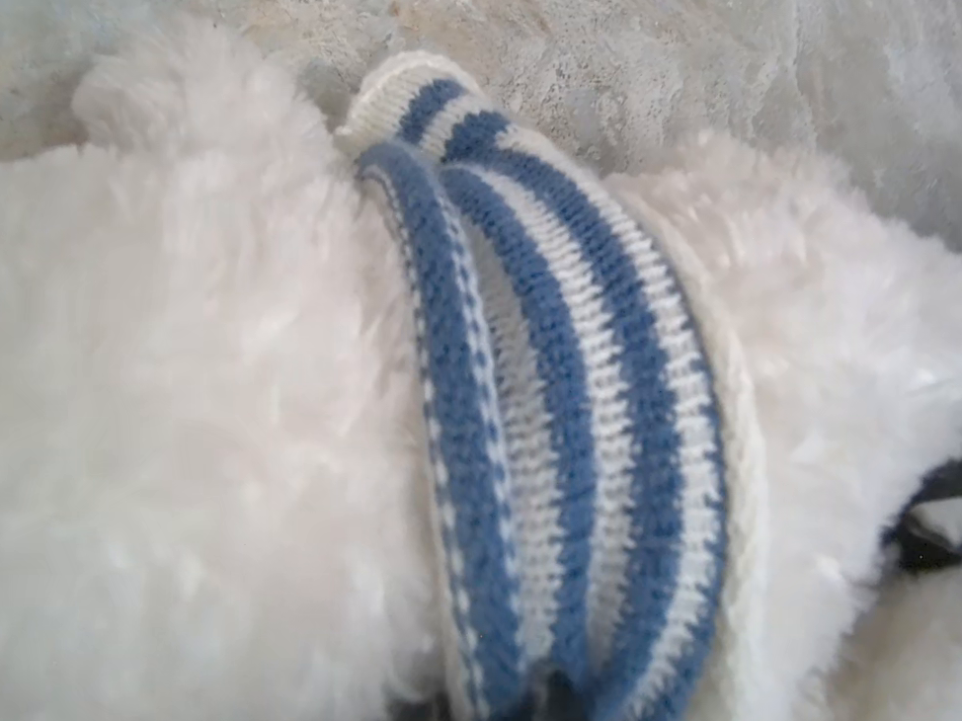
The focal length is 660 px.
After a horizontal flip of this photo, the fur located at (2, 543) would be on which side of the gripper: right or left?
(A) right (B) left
A

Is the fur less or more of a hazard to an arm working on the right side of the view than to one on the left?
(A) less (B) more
A

